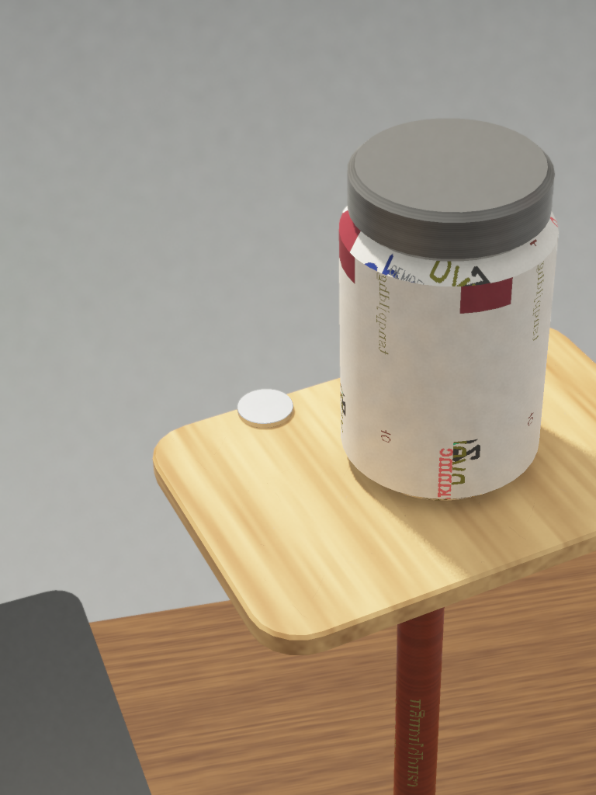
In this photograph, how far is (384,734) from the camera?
68.4cm

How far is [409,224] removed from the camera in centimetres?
39.6

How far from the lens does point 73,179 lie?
108.29 inches

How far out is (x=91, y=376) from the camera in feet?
7.47

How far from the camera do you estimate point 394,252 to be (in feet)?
1.33

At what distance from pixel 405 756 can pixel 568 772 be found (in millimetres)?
147

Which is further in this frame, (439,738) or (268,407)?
(439,738)

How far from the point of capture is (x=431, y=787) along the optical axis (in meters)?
0.56

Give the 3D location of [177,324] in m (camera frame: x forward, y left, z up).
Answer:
(2.378, 0.189, 0.113)

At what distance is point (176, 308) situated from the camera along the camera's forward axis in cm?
241.4

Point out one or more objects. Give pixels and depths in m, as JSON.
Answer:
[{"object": "coin", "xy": [265, 408], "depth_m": 0.489}]

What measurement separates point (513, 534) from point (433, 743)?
0.13m

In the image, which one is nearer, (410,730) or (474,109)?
(410,730)

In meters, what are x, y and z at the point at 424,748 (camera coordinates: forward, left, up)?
(0.542, -0.045, -0.125)

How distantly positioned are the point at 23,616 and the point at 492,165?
42.1 centimetres

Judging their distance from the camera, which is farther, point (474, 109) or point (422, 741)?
point (474, 109)

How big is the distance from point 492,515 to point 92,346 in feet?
6.33

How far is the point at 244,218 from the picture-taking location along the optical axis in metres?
2.63
